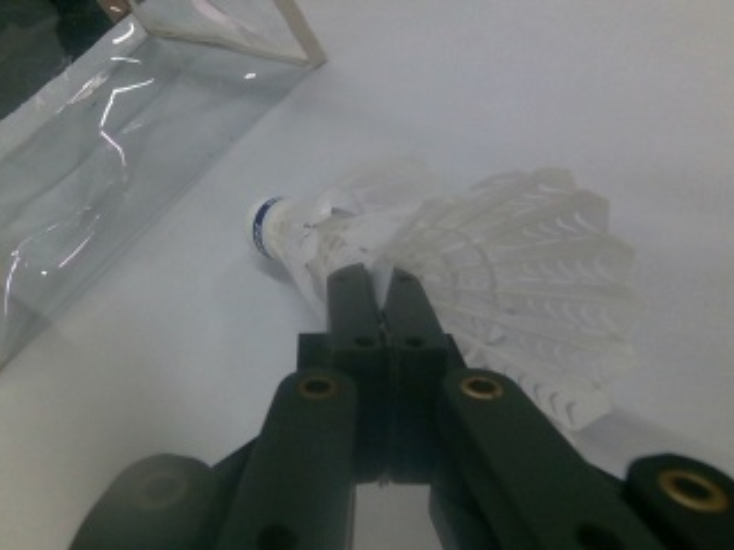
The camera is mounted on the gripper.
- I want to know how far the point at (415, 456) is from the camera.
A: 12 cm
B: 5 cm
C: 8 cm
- C
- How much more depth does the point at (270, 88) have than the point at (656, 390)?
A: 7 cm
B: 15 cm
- B
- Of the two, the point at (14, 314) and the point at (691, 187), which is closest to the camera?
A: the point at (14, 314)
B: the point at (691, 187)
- B
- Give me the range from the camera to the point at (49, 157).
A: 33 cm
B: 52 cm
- A
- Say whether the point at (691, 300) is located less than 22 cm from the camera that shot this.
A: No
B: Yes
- B
